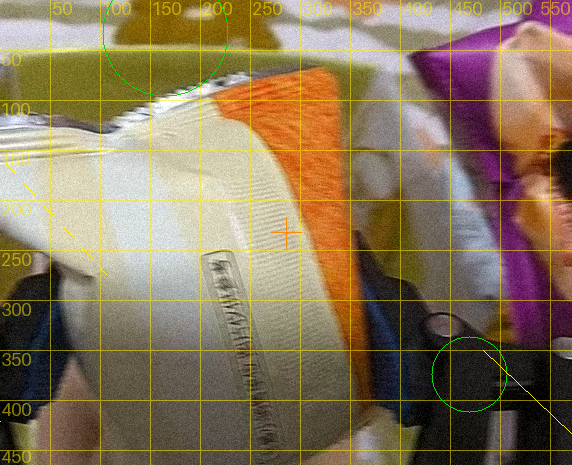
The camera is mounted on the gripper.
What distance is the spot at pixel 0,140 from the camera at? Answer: about 79 millimeters
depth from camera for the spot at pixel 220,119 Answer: about 98 millimeters
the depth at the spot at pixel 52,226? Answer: about 78 millimeters
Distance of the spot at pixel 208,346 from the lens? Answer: about 83 millimeters
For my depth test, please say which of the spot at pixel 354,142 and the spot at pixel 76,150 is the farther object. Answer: the spot at pixel 354,142
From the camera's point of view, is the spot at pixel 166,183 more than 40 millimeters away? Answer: yes
